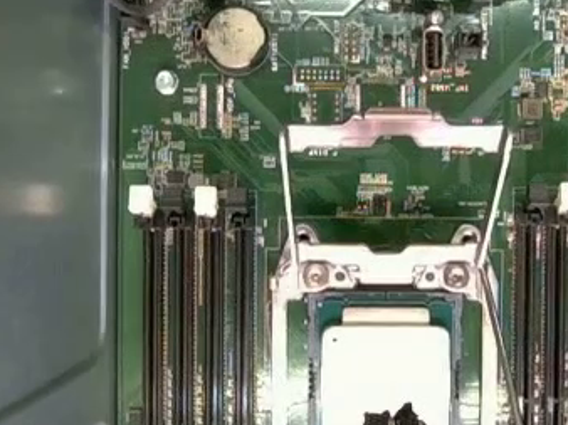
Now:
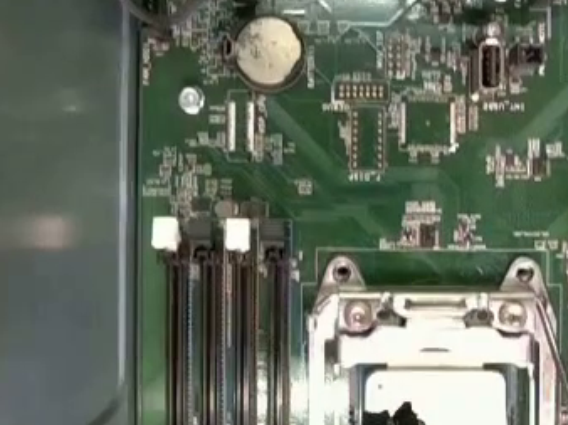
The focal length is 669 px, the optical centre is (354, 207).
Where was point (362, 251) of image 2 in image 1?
[320, 218]
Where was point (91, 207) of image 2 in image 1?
[73, 175]
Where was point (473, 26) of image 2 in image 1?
[421, 15]
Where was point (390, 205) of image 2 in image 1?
[346, 178]
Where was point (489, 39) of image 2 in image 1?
[433, 26]
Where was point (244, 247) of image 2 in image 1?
[212, 213]
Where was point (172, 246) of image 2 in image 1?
[147, 212]
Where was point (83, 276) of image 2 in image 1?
[65, 235]
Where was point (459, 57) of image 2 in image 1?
[409, 44]
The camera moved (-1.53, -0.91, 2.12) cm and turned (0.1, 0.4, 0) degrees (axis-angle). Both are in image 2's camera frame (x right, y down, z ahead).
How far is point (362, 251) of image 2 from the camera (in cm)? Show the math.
In image 1: (320, 218)
Lens distortion: small
With the camera's turn undone = (320, 218) rotated by (-0.1, -0.4, 0) degrees = (315, 219)
Shift in x = 315 - 362 = -47 px
Pixels from centre = 315 - 354 = -39 px
Depth = (focal length * move right - pixels from centre * move ahead) / shift = (669 * (-1.53) - (-39) * 2.12) / (-47) = (-1023.57 - (-82.68)) / (-47) = -940.89 / (-47) = 20.0 cm
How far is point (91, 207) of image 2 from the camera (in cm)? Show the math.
In image 1: (73, 175)
Lens distortion: small
With the camera's turn undone = (73, 175) rotated by (-0.1, -0.4, 0) degrees = (68, 176)
Shift in y = 176 - 207 = -31 px
Pixels from centre = 176 - 207 = -31 px
Depth = (focal length * move down - pixels from centre * move ahead) / shift = (669 * (-0.91) - (-31) * 2.12) / (-31) = (-608.79 - (-65.72)) / (-31) = -543.07 / (-31) = 17.5 cm
